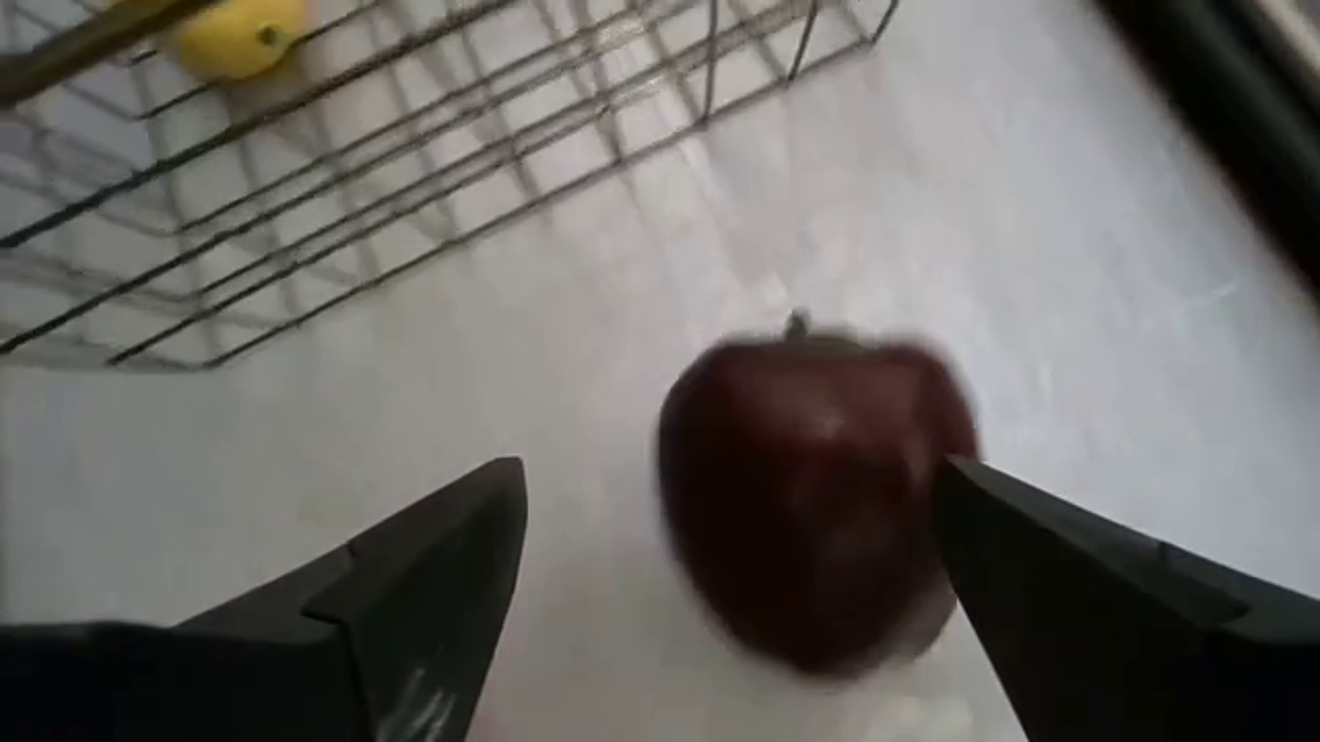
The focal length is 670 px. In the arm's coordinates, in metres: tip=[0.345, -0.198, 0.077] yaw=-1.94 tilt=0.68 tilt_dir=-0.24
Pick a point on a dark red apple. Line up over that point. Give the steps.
Dark red apple: pixel (813, 495)
Going straight down, the gripper lands at: (738, 509)
Error right in the image ≈ 0.015 m
Error up in the image ≈ 0.001 m
Image right, in the arm's axes = (cos(yaw), sin(yaw)) = (cos(-1.94), sin(-1.94)) = (-0.361, -0.933)
Image up, in the arm's axes = (-sin(yaw), cos(yaw)) = (0.933, -0.361)
Move = error right · image right + error up · image up = 0.015 · (-0.361, -0.933) + 0.001 · (0.933, -0.361) = (-0.004, -0.014) m
Goal = tip + move = (0.345, -0.198) + (-0.004, -0.014) = (0.341, -0.212) m
Distance to move = √((-0.004)² + (-0.014)²) = 0.015 m
Lined up to begin with (within 0.02 m)? 0.015 < 0.02, so yes
